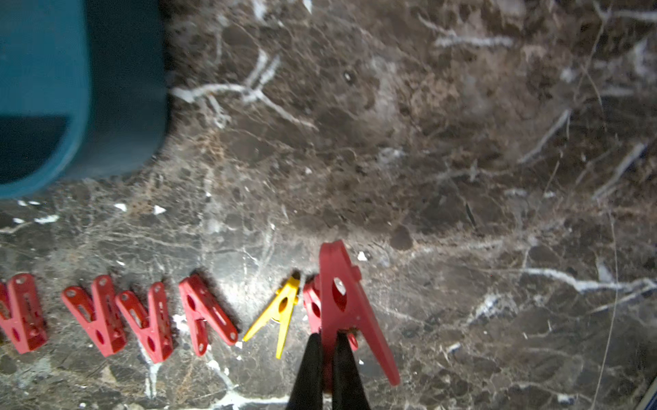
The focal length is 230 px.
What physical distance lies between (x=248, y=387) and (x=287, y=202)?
0.472 feet

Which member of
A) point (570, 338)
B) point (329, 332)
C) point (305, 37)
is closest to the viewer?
point (329, 332)

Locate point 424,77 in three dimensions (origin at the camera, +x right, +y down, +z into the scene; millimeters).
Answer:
(65, -81, 150)

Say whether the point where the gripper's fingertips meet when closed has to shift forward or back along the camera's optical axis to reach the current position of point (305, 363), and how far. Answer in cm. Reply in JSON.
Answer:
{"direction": "back", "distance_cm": 2.1}

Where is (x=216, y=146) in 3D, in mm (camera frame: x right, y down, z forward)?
(-75, -42, 159)

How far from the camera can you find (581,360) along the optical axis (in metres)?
0.17

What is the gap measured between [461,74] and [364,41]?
0.07 metres

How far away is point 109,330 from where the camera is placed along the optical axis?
0.17 metres

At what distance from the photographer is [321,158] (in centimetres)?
15.9

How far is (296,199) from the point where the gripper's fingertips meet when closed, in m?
0.09

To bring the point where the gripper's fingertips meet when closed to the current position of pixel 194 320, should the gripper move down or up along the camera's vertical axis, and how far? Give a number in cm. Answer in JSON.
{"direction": "down", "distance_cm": 2.3}

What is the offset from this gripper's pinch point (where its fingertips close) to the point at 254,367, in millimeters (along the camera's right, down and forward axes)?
(-56, 65, 87)

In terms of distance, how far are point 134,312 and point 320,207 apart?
6.18 inches

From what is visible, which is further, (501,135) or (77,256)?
(77,256)

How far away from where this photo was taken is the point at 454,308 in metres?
0.17

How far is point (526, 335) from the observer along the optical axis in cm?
17.1

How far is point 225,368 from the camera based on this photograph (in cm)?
18.3

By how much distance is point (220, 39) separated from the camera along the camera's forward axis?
0.491 ft

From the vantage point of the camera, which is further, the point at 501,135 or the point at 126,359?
the point at 126,359

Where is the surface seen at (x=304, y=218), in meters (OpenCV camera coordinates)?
(-0.015, 0.005, 0.165)

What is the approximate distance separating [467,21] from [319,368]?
0.642 ft

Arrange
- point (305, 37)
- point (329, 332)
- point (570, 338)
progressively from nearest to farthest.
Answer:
1. point (329, 332)
2. point (305, 37)
3. point (570, 338)

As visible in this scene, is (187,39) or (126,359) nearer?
(187,39)

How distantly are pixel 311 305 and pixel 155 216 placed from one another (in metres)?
0.13

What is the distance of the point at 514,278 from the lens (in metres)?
0.17

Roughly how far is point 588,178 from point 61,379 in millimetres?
424

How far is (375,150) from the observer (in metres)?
0.16
